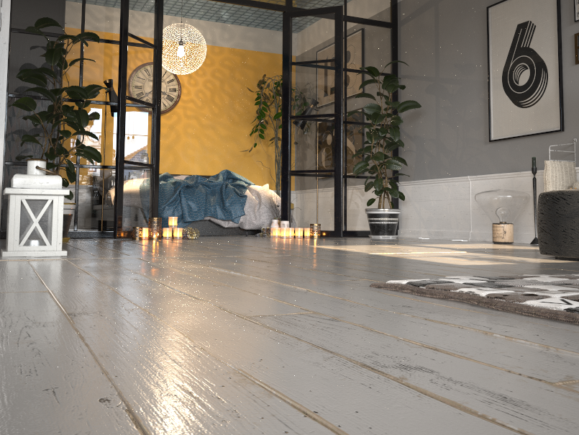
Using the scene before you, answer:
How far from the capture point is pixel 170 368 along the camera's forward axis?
2.75ft

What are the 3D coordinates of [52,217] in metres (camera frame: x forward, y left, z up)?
(3.10, 1.15, 0.00)

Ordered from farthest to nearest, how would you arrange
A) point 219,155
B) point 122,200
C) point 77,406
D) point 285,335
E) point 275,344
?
point 219,155
point 122,200
point 285,335
point 275,344
point 77,406

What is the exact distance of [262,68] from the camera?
9.20 metres

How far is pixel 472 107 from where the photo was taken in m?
5.89

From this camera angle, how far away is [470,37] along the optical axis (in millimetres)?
5910

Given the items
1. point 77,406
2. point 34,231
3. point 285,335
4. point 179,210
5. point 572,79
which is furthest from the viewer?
point 179,210

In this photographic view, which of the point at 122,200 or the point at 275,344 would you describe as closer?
the point at 275,344

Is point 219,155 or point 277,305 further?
point 219,155

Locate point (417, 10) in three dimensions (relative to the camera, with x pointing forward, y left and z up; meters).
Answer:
(6.66, -1.37, 2.21)

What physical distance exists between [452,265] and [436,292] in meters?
1.18

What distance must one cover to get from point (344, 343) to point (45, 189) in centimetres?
244

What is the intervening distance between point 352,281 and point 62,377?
1307 mm

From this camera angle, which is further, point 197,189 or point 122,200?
point 197,189

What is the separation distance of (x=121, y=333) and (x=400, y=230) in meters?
6.06

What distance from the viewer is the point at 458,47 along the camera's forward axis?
606 cm

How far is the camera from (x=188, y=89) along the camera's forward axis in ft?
28.7

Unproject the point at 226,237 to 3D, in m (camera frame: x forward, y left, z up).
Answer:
(6.35, 0.63, -0.19)

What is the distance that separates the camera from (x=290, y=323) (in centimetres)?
120

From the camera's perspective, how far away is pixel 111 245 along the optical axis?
422cm

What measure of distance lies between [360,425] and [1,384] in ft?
1.37

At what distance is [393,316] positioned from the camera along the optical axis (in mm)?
1290

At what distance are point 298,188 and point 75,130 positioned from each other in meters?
2.19
